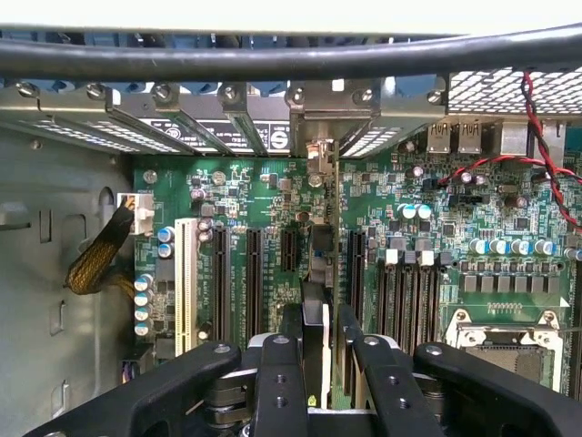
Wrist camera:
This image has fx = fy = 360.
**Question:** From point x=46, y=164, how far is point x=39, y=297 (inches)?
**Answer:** ~2.2 inches

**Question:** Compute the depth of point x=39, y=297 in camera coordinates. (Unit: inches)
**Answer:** ~5.9 inches

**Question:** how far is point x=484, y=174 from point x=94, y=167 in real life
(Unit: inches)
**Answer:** ~8.8 inches

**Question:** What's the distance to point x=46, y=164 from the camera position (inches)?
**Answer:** ~6.0 inches

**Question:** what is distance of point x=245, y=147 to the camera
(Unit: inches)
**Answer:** ~7.7 inches

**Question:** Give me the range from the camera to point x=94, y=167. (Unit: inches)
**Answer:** ~7.4 inches

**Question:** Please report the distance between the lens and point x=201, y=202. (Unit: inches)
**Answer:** ~8.6 inches

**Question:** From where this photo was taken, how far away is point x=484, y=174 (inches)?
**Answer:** ~8.5 inches

